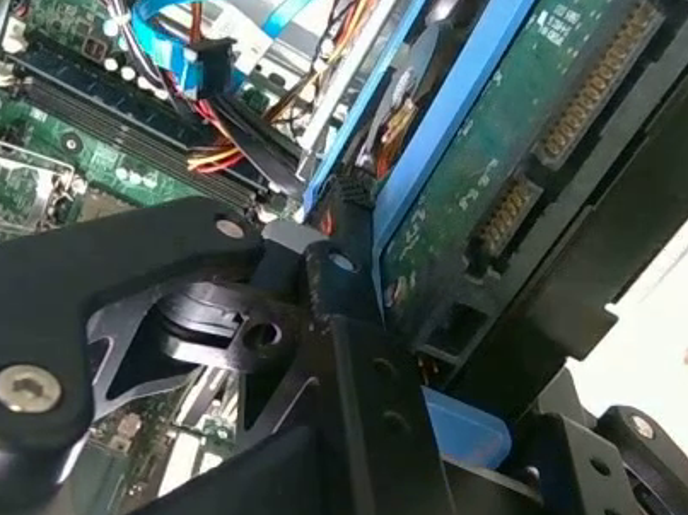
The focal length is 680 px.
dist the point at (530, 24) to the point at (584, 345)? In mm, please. 54 mm or so.
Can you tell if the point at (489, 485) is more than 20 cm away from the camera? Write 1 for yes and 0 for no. 0
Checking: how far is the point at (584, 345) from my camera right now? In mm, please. Its depth is about 108 mm.
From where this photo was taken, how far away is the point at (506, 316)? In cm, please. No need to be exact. It's 11 cm away.
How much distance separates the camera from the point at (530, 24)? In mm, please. Roughly 115 mm from the viewpoint.
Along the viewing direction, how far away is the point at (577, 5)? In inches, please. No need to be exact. I'd say 4 in.
